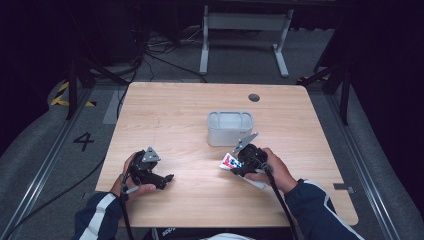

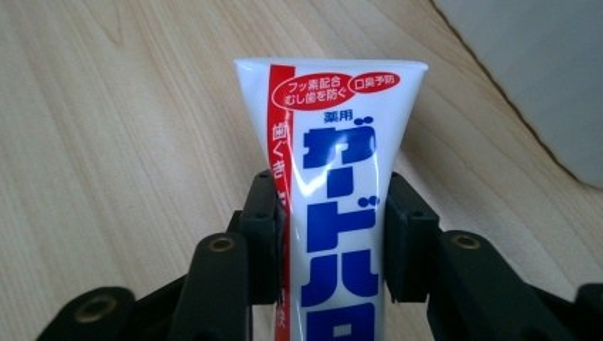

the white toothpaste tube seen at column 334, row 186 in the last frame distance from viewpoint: 7.9 centimetres.
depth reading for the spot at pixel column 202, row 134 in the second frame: 14.0 centimetres.
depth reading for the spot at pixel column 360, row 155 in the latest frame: 7.8 centimetres.
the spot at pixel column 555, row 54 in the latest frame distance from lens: 10.7 centimetres.
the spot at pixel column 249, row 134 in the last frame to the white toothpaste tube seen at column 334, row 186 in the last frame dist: 7.2 centimetres.
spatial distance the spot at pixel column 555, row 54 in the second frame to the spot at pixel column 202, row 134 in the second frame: 14.0 centimetres.
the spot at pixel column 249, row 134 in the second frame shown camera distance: 14.0 centimetres.
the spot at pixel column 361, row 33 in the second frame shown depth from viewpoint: 14.8 centimetres.
